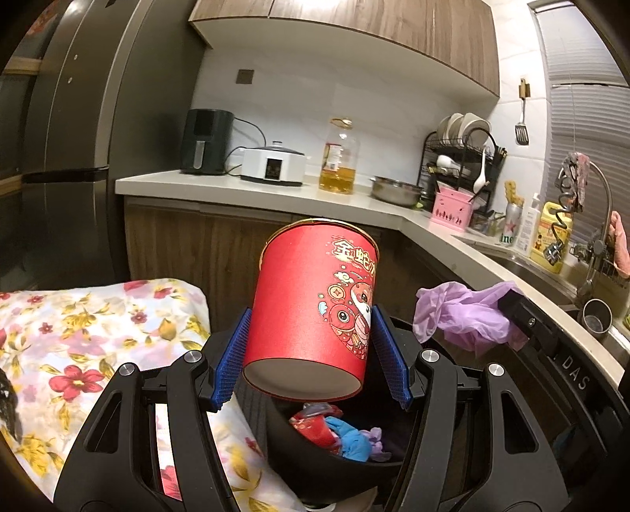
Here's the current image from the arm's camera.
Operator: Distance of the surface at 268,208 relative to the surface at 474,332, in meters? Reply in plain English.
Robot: Between the surface at 474,332 and the surface at 268,208, the distance is 0.648 m.
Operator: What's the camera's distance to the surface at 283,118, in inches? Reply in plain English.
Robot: The estimated depth of the surface at 283,118 from the camera is 43.9 in.
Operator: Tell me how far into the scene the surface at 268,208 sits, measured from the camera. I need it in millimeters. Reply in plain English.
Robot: The camera sees the surface at 268,208 at a depth of 702 mm.
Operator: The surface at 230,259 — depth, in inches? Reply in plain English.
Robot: Relative to the camera, the surface at 230,259 sits at a depth of 30.0 in.
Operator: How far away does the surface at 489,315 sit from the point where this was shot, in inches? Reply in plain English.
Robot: The distance between the lens and the surface at 489,315 is 5.1 in.
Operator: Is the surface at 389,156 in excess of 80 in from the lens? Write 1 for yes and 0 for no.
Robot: 0
